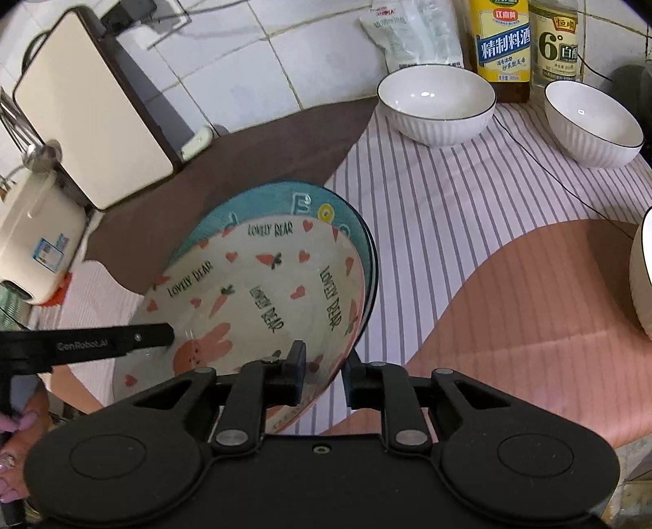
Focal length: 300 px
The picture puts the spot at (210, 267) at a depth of two hundred forty-three millimetres.
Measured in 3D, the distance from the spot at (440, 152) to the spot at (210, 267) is two hundred forty-one millimetres.
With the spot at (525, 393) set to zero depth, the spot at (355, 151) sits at one hundred forty-nine millimetres.
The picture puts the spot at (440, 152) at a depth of two hundred sixty-five millimetres.
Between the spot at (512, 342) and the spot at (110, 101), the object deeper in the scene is the spot at (110, 101).
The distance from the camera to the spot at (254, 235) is two hundred nineteen millimetres.
